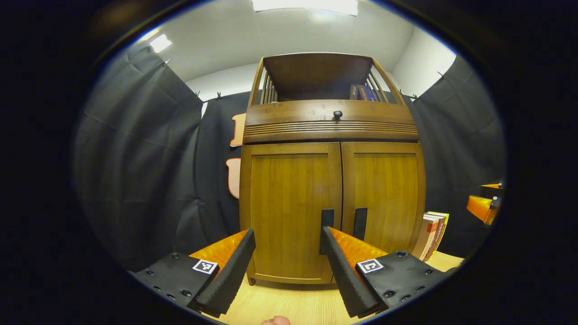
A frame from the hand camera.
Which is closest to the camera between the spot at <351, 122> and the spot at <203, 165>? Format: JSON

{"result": "spot at <351, 122>"}

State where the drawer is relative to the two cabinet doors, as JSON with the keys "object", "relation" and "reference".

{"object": "drawer", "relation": "above", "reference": "two cabinet doors"}

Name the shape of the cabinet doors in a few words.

Upright rectangles

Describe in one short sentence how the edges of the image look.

The edges are black, with the scene visible only inside a rounded fisheye view.

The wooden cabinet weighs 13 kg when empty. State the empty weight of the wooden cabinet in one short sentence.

The wooden cabinet weighs 13 kg when empty.

